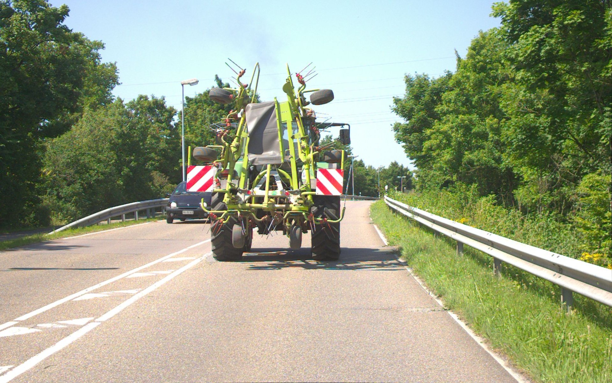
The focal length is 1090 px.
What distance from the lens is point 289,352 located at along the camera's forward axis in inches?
370

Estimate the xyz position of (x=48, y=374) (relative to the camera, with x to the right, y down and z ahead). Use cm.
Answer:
(-194, 141, 829)

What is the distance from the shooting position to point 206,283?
15.4 m

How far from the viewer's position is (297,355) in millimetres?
9148

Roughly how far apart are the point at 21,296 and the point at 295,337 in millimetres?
4920

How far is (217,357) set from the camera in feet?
29.8

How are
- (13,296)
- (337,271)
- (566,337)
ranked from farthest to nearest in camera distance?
(337,271), (13,296), (566,337)

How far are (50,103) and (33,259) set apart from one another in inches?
819

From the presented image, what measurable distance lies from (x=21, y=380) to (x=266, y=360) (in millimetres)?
1962

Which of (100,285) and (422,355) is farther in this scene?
(100,285)

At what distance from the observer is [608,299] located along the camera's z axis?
896 cm

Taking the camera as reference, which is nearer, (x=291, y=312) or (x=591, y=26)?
(x=291, y=312)

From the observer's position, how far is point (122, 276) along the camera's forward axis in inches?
640

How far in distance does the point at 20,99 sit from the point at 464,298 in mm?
29000

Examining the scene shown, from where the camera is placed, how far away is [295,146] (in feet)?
57.6

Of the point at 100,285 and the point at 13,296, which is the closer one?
the point at 13,296

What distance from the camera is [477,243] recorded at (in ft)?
54.4

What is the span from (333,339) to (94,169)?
4495 centimetres

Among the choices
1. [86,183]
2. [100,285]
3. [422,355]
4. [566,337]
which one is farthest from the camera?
[86,183]

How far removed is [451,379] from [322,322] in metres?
3.31

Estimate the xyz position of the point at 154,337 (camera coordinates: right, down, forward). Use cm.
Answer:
(-138, 137, 1009)

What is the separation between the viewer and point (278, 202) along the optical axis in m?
17.6

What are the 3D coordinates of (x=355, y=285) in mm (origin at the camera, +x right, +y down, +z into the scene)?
(716, 1353, 15242)
